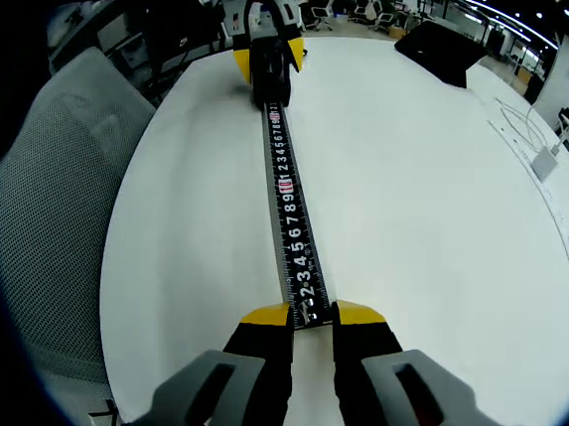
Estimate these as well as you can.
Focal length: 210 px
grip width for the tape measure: 0.026 m
